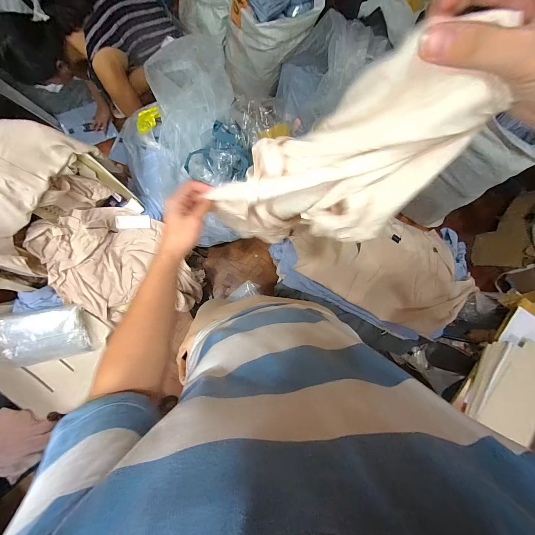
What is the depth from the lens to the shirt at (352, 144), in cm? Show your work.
Opposite edges: (224, 222), (427, 25)
True size parallel to the image plane ≈ 32.6 cm
Size in the image = √((427 − 224)² + (222 − 25)²) = 283 px
Focal length ≈ 260 px
Depth = focal length × true size ÷ size in the image = 260 × 32.6 ÷ 283 = 30.0 cm
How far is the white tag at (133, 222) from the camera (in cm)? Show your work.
Opposite edges: (115, 222), (150, 221)
True size parallel to the image plane ≈ 13.6 cm
Size in the image = √((150 − 115)² + (222 − 221)²) = 35 px
Depth = focal length × true size ÷ size in the image = 260 × 13.6 ÷ 35 = 101.0 cm
